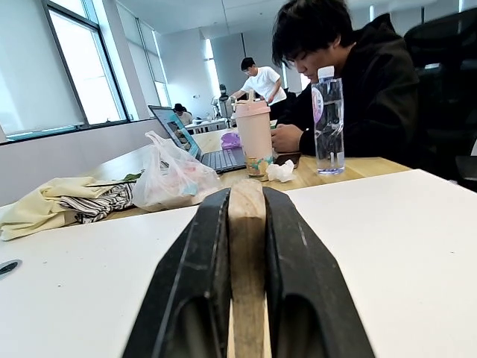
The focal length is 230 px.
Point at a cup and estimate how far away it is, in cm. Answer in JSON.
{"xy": [250, 115], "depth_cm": 51.5}
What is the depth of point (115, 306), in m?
0.23
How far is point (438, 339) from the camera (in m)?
0.15
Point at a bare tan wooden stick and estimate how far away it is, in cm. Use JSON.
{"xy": [247, 210], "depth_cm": 7.5}
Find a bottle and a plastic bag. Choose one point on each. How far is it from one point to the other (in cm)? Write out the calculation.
Bottle: pixel (326, 92), depth ≈ 46.2 cm
Plastic bag: pixel (174, 180), depth ≈ 48.0 cm
Offset across the image ≈ 36.2 cm
Depth offset = 48.0 - 46.2 = 1.8 cm
Total distance = sqrt(offset across the image^2 + depth offset^2) = sqrt(36.2^2 + 1.8^2) = 36.2 cm
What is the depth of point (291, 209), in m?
0.07
